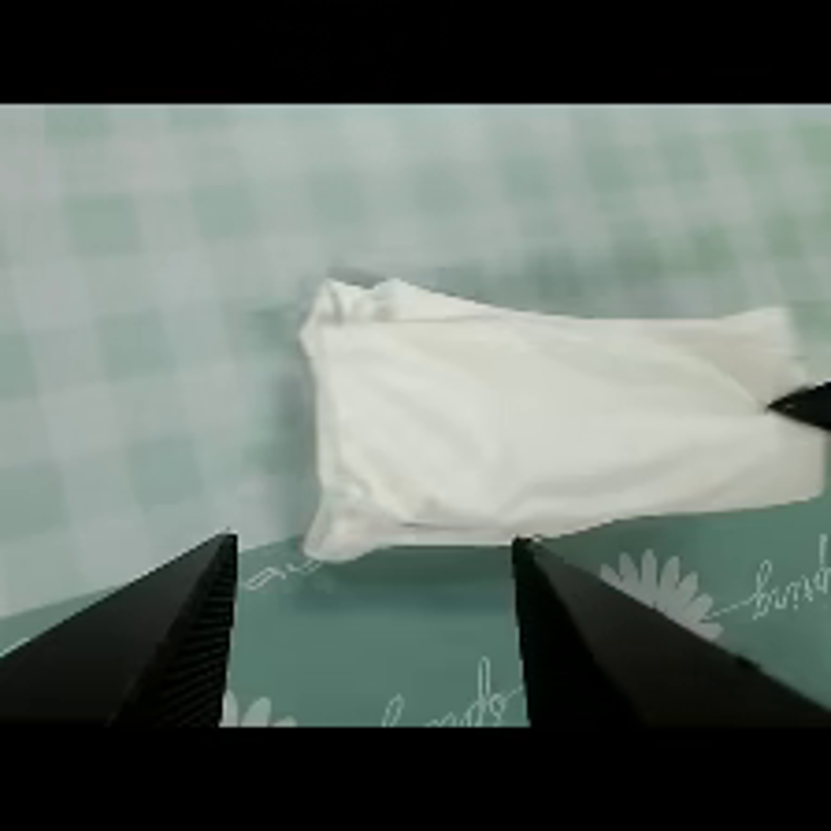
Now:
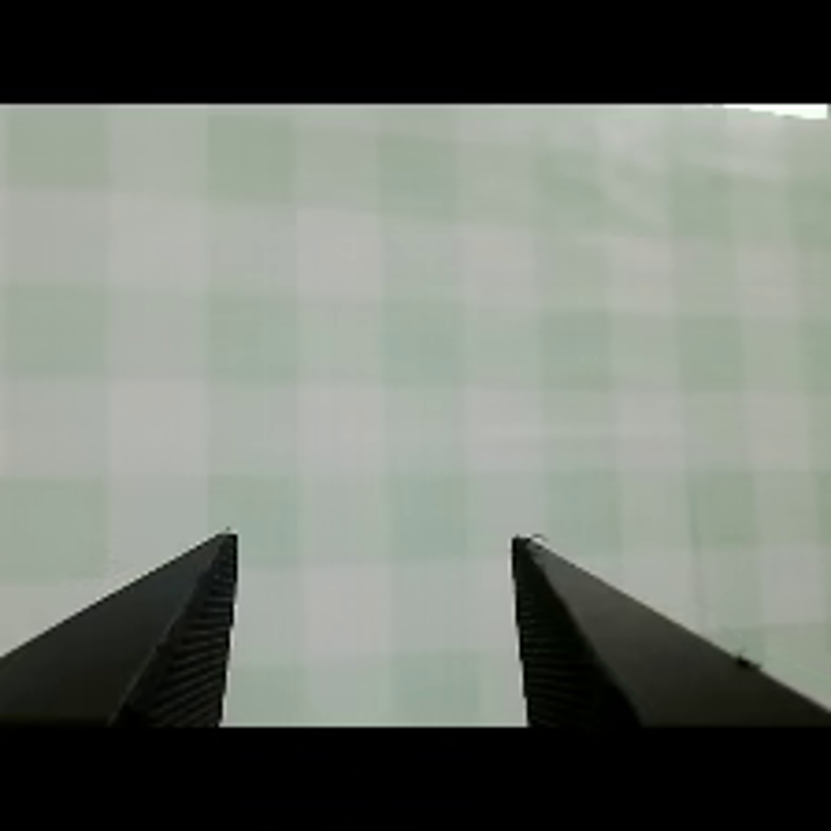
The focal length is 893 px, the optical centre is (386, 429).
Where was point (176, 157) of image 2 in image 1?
out of view
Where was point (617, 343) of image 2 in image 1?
[136, 214]
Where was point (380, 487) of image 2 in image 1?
out of view
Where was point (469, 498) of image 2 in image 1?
[22, 350]
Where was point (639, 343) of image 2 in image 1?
[156, 211]
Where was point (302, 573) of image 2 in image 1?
out of view
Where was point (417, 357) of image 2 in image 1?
out of view
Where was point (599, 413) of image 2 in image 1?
[128, 269]
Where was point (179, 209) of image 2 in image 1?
out of view
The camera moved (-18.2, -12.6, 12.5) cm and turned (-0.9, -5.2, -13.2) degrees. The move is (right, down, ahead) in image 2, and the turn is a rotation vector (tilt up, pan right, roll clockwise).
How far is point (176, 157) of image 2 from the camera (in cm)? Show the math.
Same point in image 1: out of view, so can't triangulate
Depth ≈ 37.7 cm
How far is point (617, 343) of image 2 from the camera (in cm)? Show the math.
Same point in image 1: (136, 214)
Lens distortion: small
Corrected for the turn = (136, 214) rotated by (0.9, 5.2, 13.2) degrees = (276, 162)
Shift in x = 276 − 617 = -341 px
Pixels from centre = 276 − 386 = -110 px
Depth = (focal length × move right − pixels from centre × move ahead) / shift = (893 × (-18.2) − (-110) × 12.5) / (-341) = (-16252.6 − (-1375)) / (-341) = -14877.6 / (-341) = 43.6 cm
